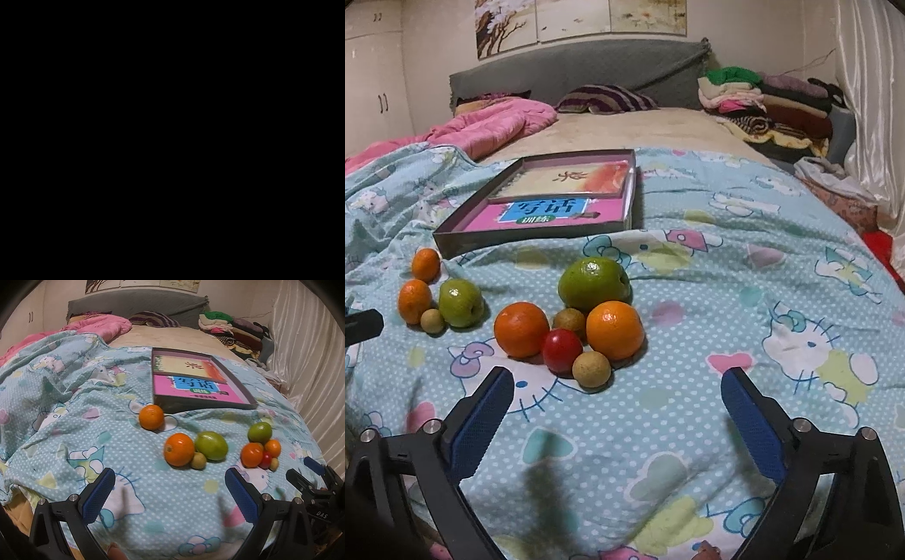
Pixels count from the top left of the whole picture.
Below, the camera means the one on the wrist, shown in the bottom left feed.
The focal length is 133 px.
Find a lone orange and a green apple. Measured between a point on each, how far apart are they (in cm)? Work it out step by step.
Lone orange: at (151, 417), depth ~ 18.4 cm
Green apple: at (211, 445), depth ~ 17.0 cm
Offset in the image plane ~ 9.0 cm
Depth offset = 18.4 - 17.0 = 1.4 cm
Straight-line distance = sqrt(offset in the image plane**2 + depth offset**2) = sqrt(9.0**2 + 1.4**2) = 9.1 cm
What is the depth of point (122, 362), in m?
0.292
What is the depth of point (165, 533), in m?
0.108
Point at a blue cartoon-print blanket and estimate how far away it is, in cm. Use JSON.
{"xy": [107, 435], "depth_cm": 16.1}
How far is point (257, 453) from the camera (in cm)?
17.0
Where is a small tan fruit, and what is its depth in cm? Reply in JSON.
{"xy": [198, 460], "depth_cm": 16.4}
